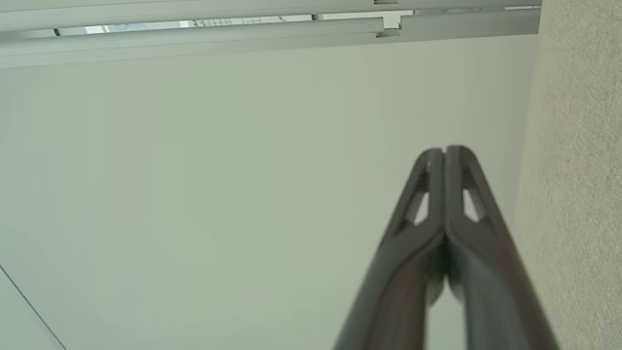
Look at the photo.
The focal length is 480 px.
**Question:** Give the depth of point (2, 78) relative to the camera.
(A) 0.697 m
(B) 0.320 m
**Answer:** (A)

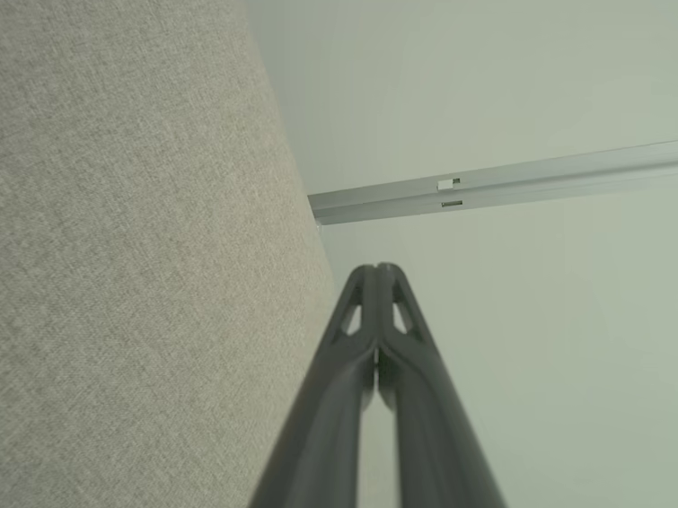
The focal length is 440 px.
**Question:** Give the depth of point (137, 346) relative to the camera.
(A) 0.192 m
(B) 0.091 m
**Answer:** (A)

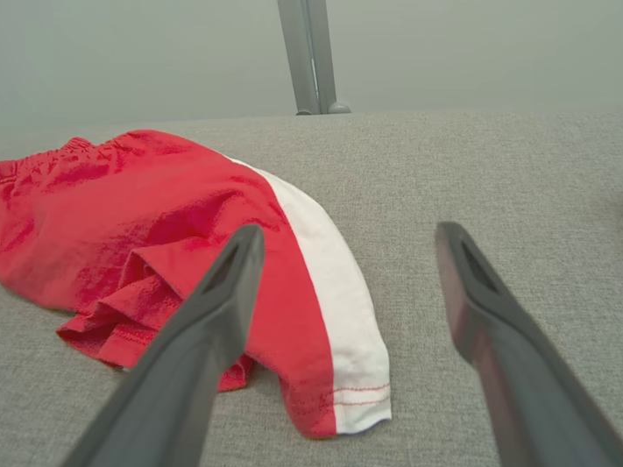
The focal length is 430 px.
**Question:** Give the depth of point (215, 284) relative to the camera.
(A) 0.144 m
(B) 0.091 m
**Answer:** (B)

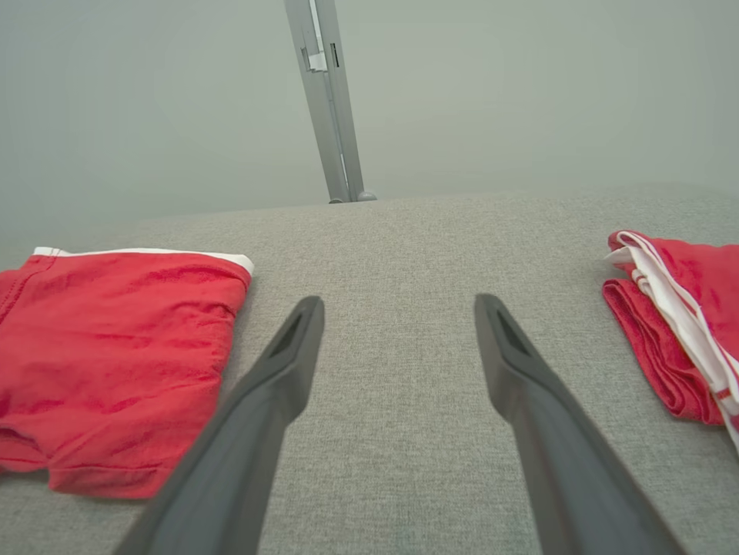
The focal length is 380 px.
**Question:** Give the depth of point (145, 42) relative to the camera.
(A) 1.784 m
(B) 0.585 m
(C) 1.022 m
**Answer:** (B)

